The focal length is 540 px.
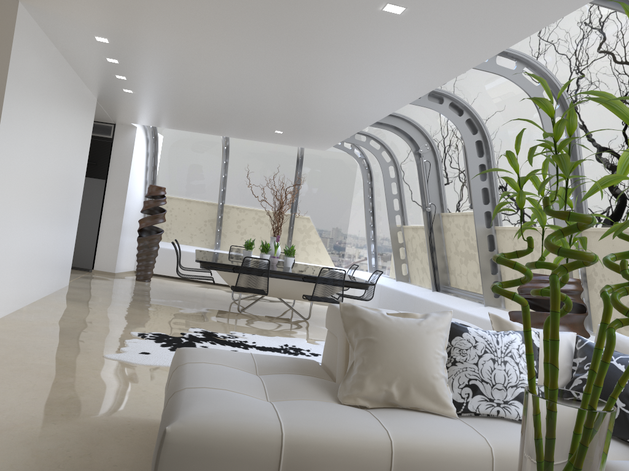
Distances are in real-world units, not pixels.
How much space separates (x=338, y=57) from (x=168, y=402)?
3.57 metres

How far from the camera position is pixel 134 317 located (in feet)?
21.3

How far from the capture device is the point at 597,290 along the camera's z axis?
518cm

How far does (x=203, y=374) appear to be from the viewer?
106 inches

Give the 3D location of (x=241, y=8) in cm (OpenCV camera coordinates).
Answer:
(-55, -174, 415)

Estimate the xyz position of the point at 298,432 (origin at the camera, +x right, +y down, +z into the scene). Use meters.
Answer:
(-0.06, 0.78, 2.17)

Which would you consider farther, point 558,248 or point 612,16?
point 612,16

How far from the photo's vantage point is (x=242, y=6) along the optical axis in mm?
4117

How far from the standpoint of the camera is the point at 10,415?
3.06m

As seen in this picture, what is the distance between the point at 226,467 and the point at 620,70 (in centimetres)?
438

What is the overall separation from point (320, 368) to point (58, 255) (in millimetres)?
5510

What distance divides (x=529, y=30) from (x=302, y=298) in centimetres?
516

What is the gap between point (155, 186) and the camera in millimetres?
10175

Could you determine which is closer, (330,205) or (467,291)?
(467,291)

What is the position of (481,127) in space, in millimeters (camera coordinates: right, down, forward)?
(2064, -1337, 6716)

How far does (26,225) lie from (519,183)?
5717 millimetres

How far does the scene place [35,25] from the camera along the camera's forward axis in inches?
204

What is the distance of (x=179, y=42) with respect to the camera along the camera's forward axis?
5146mm

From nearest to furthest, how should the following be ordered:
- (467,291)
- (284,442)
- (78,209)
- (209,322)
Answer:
(284,442) → (209,322) → (467,291) → (78,209)

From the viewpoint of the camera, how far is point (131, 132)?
413 inches

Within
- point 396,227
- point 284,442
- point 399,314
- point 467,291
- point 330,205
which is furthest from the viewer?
point 330,205

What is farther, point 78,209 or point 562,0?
point 78,209

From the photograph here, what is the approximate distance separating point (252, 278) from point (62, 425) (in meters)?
3.94
